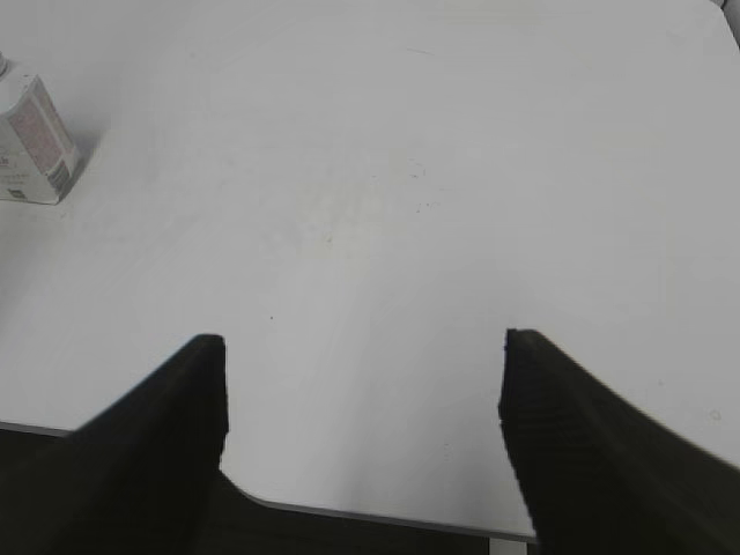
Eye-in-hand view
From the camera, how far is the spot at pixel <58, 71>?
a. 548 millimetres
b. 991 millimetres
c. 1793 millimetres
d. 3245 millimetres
a
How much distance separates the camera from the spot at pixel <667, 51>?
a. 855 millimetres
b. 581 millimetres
b
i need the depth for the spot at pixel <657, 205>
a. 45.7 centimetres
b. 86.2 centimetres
a
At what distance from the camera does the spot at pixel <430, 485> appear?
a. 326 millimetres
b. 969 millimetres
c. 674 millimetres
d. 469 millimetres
a
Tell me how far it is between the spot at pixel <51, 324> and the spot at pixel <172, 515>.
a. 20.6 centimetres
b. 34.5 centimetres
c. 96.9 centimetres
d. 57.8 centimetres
b
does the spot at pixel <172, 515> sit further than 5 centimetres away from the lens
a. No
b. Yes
b
